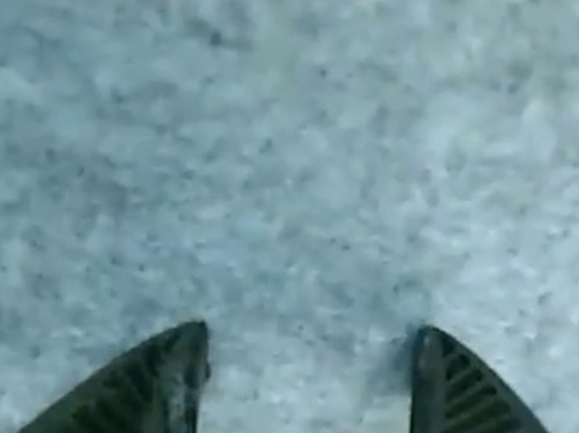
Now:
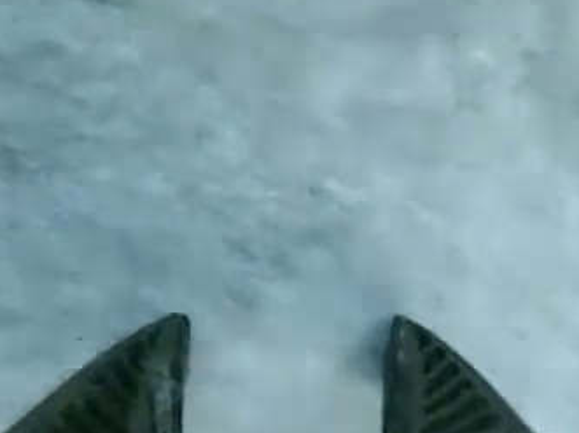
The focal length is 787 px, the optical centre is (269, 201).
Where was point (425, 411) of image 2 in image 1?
on the gripper
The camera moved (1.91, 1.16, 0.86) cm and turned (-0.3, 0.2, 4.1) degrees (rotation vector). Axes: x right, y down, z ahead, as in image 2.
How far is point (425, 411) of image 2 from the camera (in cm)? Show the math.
In image 1: it moves with the camera, so can't triangulate
Depth by eye ≈ 11.1 cm
